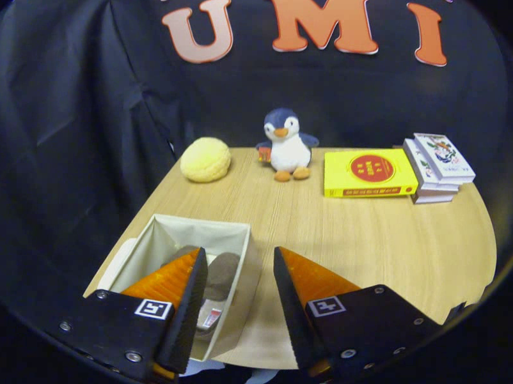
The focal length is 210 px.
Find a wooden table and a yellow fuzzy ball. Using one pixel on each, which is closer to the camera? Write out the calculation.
Wooden table: at (372, 247), depth ~ 36.2 cm
Yellow fuzzy ball: at (205, 160), depth ~ 61.7 cm
Comparison: 36.2 < 61.7
Answer: wooden table
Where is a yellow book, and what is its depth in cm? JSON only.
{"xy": [369, 173], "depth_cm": 48.7}
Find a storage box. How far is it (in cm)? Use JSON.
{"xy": [238, 296], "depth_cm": 22.6}
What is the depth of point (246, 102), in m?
0.784
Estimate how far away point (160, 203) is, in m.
0.622
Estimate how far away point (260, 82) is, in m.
0.700
